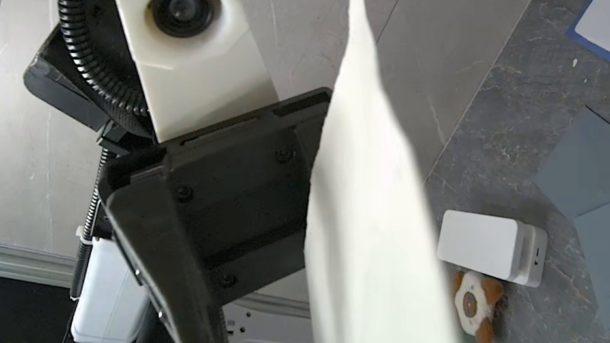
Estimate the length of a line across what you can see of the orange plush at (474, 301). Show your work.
Real size ≈ 7.0 cm
Endpoints: (468, 332), (480, 275)
Size in pixels = √((480 - 468)² + (332 - 275)²) = 58 px
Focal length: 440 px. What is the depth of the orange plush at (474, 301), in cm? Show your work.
Distance = focal length × real size / size in pixels = 440 × 7.0 / 58 = 53.1 cm
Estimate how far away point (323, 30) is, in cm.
69.6
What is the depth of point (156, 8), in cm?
13.0
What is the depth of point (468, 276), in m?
0.58
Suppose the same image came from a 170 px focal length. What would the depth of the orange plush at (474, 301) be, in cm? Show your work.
Distance = focal length × real size / size in pixels = 170 × 7.0 / 58 = 20.5 cm
